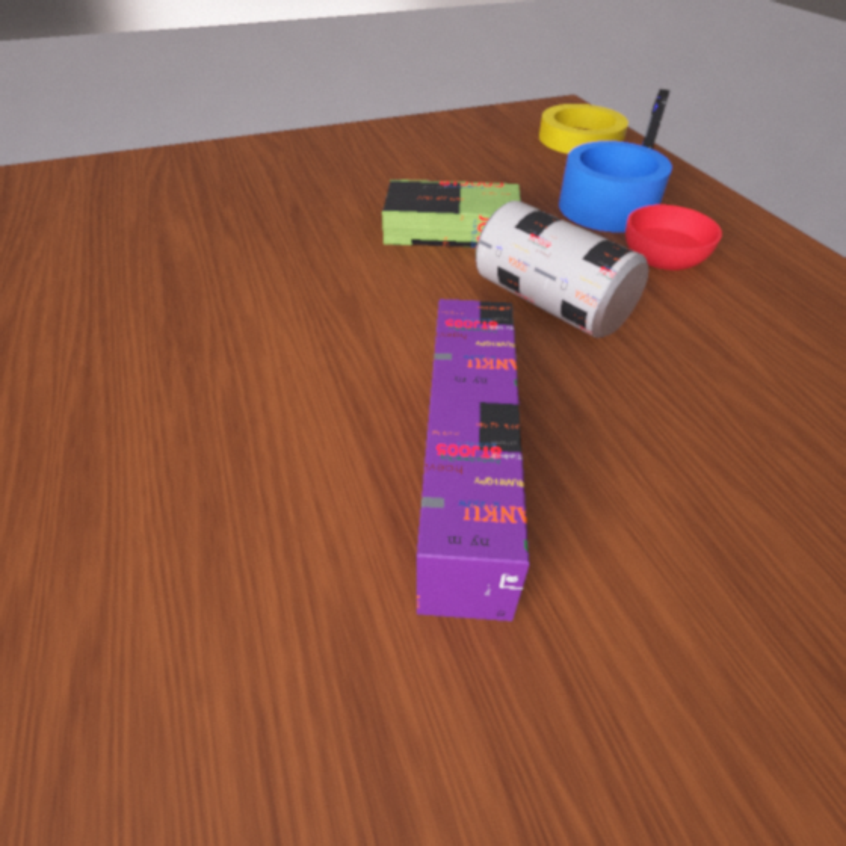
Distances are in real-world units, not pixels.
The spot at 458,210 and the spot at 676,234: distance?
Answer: Around 21.1 cm.
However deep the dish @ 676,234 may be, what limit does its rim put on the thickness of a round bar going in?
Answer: Around 7.6 cm.
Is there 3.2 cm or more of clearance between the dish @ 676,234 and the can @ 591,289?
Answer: Yes.
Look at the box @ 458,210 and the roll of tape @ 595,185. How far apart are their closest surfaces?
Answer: Around 5.2 cm.
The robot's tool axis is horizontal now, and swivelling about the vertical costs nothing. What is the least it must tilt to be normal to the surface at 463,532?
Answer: Around 90°.
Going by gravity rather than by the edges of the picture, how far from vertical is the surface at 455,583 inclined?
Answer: Around 0°.
